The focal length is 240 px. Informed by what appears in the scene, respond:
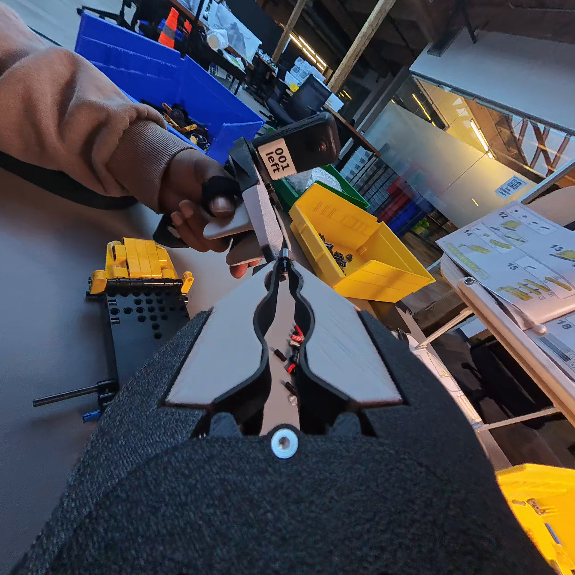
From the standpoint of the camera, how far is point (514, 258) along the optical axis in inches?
13.16

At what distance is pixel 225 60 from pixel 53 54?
2447mm

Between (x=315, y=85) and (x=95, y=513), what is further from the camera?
(x=315, y=85)

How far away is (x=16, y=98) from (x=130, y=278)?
6.36 inches

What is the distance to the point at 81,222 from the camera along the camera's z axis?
0.233 m

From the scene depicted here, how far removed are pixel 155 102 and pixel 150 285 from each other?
519mm

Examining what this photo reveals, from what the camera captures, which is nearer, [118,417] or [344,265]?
[118,417]

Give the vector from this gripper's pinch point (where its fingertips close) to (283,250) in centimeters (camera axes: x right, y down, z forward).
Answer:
(-0.3, -0.9, 0.1)

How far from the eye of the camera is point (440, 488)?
0.148 ft

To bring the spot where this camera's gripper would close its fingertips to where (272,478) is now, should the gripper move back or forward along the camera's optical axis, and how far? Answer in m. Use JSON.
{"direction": "back", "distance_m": 0.106}

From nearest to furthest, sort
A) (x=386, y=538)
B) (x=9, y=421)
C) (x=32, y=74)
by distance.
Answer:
(x=386, y=538) < (x=9, y=421) < (x=32, y=74)

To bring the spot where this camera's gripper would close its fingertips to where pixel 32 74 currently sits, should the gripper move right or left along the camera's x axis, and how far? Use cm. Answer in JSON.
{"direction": "left", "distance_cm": 19.7}

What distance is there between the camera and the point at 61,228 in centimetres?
21.8

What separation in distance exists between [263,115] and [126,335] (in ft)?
19.211

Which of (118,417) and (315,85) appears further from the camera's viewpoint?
(315,85)

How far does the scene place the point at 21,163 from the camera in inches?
8.90

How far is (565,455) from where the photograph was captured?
2651 millimetres

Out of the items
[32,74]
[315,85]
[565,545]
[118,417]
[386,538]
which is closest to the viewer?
[386,538]

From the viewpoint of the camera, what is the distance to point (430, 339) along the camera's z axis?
0.440m

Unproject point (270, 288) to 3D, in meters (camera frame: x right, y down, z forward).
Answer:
(-0.008, 0.000, 0.110)

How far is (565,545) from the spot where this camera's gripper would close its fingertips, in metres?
0.571

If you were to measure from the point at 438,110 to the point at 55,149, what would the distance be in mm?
6012

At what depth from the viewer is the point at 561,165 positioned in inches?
121.04

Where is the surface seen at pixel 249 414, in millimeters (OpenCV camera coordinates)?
(-12, 39, 75)

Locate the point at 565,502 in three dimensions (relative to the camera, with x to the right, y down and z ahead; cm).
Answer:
(40.5, 31.3, 35.1)

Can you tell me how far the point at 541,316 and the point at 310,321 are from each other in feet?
1.182

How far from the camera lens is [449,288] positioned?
434.5 cm
